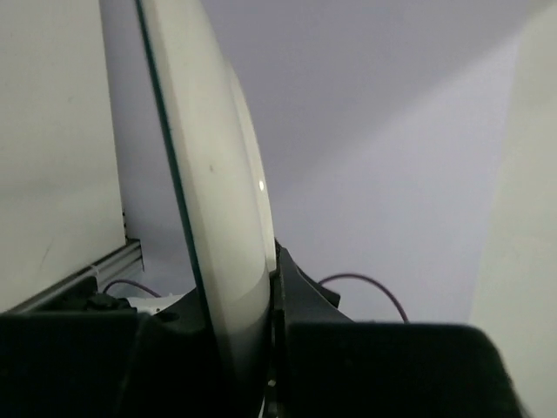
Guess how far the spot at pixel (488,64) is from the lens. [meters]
~0.69 m

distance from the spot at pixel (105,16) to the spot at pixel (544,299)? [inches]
~49 in

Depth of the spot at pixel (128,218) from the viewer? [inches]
~35 in

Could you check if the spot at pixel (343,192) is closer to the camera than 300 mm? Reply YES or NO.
NO

